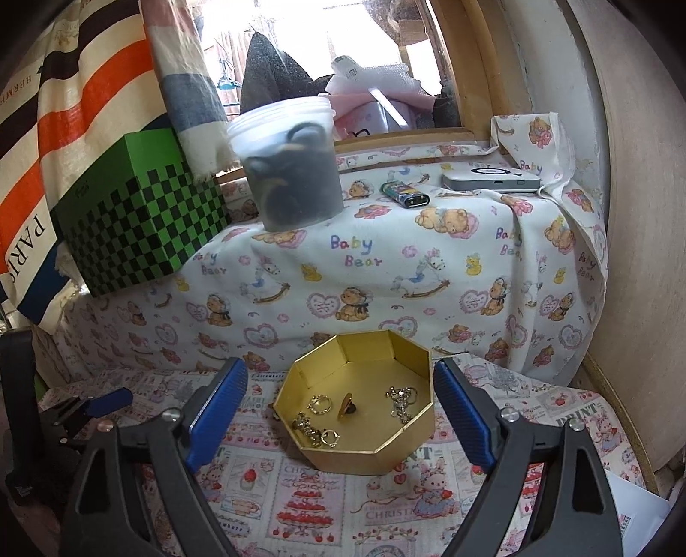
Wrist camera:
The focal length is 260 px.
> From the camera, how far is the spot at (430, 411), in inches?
Close to 5.9 inches.
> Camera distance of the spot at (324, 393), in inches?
9.1 inches or so.
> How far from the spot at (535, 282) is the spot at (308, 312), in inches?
roughly 7.9 inches
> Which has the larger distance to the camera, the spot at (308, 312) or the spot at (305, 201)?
I think the spot at (308, 312).
